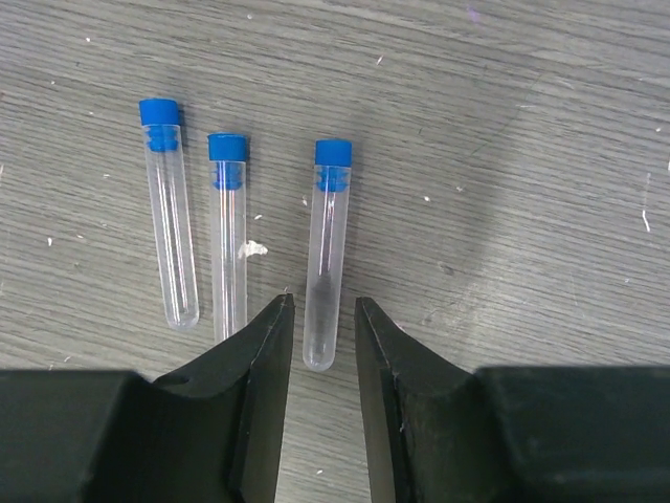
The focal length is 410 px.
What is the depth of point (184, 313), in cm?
16.1
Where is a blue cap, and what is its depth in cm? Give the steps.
Position in the image: (157, 110)
Opposite edges: (139, 111), (178, 111)
Apparent size = 178 - 139 = 39 px
Physical size ~ 1.3 cm
Depth = focal length * physical size / apparent size = 410 * 1.3 / 39 = 13.7 cm
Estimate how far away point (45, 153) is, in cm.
15.7
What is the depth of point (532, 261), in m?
0.15
